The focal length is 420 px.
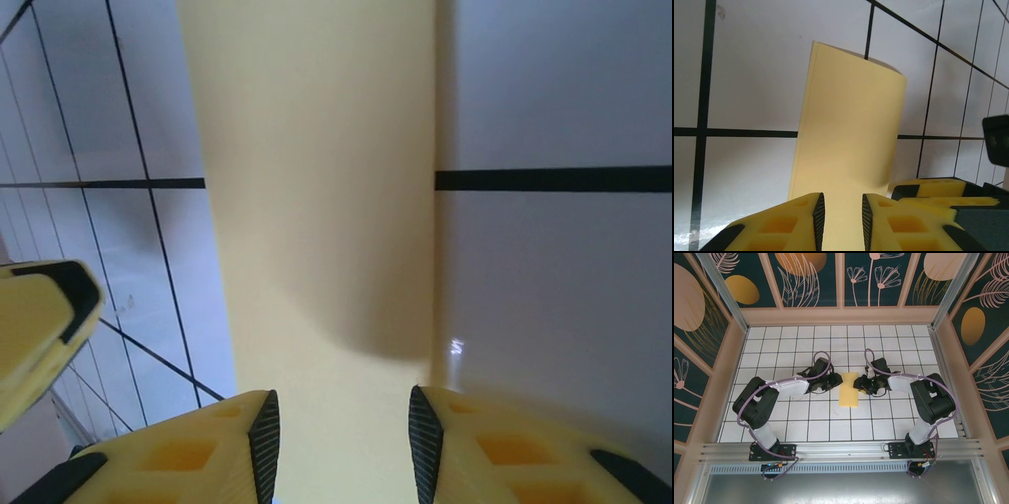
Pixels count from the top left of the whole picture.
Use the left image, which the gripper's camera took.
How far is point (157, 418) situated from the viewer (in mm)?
276

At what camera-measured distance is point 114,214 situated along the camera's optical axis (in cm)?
22.4

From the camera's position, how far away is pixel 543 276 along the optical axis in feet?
0.25

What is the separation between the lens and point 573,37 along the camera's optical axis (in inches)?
2.48

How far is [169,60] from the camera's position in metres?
0.14

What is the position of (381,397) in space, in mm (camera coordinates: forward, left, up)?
(116, -13, -40)

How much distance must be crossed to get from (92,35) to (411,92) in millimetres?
169

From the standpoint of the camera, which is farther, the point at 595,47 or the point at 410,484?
the point at 410,484

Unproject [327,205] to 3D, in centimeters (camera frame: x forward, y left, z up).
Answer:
(11.0, 0.2, 1.4)

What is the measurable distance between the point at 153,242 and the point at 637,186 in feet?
0.62

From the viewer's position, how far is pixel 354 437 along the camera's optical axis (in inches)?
5.14

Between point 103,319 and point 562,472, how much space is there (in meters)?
0.32

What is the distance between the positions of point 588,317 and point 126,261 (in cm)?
22.8

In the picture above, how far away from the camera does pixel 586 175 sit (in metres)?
0.07

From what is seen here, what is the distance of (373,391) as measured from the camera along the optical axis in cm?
11.7

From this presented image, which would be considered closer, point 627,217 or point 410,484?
point 627,217

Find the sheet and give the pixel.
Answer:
(316,189)

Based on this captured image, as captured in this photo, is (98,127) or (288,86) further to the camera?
(98,127)
